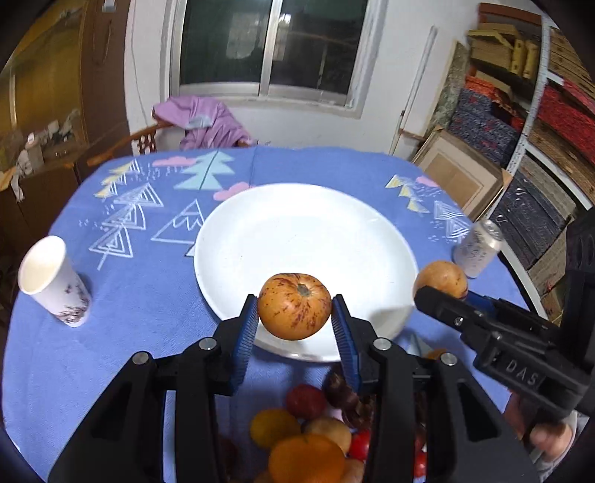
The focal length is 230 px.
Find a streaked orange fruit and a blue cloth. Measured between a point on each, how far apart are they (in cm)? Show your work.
Streaked orange fruit: at (294, 310), depth ≈ 11.0 cm
Blue cloth: at (149, 297), depth ≈ 21.0 cm
Difference in the image plane ≈ 16.1 cm
Depth difference = 21.0 - 11.0 = 10.0 cm
Straight-line distance = √(difference in the image plane² + depth difference²) = √(16.1² + 10.0²) = 19.0 cm
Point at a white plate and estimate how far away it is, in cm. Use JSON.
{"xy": [298, 230], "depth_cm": 31.1}
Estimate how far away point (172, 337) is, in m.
0.19
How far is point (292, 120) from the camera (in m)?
1.19
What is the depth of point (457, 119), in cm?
108.4
